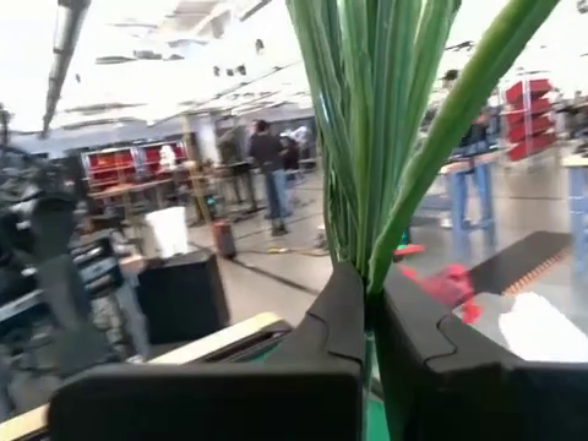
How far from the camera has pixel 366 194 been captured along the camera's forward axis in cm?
10.0

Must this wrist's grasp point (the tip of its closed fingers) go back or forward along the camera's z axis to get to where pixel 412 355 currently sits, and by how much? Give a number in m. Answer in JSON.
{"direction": "back", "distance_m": 0.043}

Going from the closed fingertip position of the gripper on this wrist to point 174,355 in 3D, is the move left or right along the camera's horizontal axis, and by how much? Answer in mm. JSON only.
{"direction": "left", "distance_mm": 278}

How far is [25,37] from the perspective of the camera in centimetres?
412.7

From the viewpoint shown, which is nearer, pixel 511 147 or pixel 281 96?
pixel 511 147

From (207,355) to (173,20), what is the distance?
4.91m

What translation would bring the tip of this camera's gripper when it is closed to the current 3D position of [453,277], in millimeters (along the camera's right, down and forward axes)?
(139, 38, 272)

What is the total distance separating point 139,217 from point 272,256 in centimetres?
181.9

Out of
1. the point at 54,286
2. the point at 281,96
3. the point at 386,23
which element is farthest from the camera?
the point at 281,96

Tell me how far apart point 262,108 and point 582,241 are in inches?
156.79

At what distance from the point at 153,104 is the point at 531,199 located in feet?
14.87

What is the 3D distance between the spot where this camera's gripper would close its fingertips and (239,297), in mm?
3509

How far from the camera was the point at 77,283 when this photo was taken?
0.34m

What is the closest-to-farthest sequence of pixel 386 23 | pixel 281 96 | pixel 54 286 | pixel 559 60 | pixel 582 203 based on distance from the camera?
pixel 386 23
pixel 54 286
pixel 582 203
pixel 559 60
pixel 281 96

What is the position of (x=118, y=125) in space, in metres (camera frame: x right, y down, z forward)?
(-2.097, -1.141, 4.905)

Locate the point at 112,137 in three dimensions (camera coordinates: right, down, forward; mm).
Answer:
(-2167, -992, 4904)

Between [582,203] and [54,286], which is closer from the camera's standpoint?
[54,286]

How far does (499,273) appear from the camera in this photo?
2891 millimetres

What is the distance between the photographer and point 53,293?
0.33 metres

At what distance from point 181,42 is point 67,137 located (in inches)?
69.33

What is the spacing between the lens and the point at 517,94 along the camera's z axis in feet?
12.95

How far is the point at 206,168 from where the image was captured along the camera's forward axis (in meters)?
5.29

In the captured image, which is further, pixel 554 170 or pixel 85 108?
pixel 85 108

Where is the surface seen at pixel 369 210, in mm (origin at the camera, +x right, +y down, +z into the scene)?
(19, -3, 101)

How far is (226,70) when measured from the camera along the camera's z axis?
5176 millimetres

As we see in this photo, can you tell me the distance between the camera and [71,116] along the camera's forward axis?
4735 mm

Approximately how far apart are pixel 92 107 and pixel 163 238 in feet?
5.96
